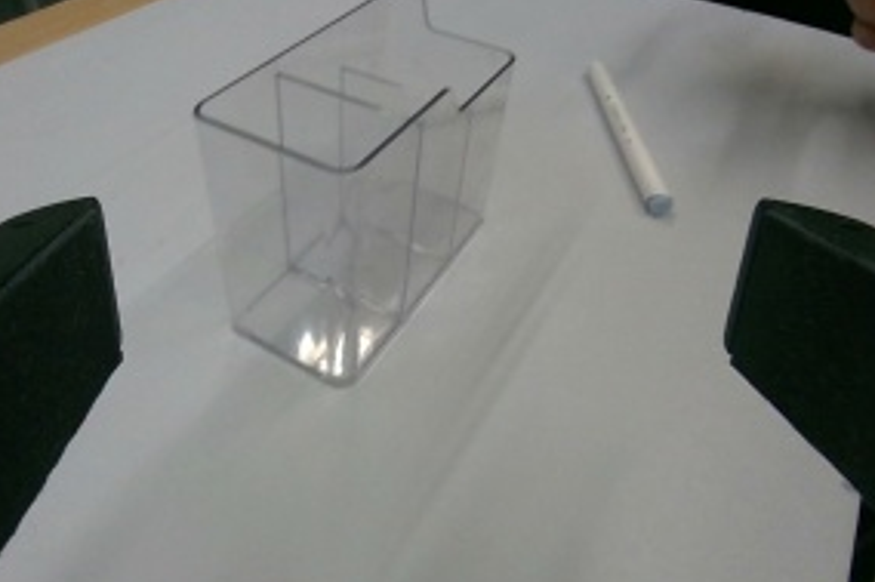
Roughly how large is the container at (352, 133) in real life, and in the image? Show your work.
Physical size ≈ 14.9 cm
Opposite edges: (230, 305), (444, 30)
Size in the image = √((444 - 230)² + (305 - 30)²) = 348 px
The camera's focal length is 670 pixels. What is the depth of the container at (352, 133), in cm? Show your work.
Depth = focal length × physical size / size in the image = 670 × 14.9 / 348 = 28.7 cm
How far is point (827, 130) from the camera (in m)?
0.401
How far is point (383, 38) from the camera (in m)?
0.295
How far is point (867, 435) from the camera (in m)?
0.074
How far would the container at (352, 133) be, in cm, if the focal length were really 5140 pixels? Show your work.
Depth = focal length × physical size / size in the image = 5140 × 14.9 / 348 = 220.1 cm
